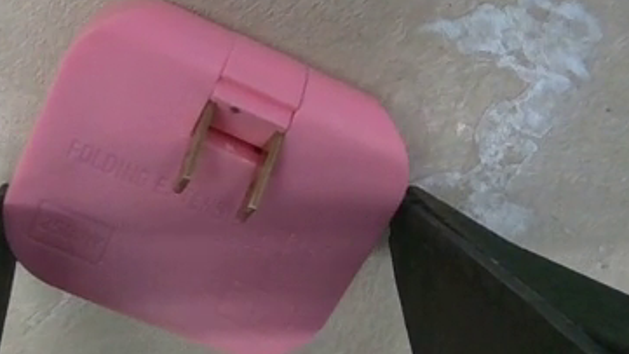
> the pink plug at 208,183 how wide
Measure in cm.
The pink plug at 208,183: about 6.3 cm.
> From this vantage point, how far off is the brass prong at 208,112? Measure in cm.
The brass prong at 208,112 sits about 12.5 cm away.
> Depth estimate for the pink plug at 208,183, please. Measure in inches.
Looks like 5.1 in.
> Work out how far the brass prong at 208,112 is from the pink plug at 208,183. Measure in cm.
~1.3 cm
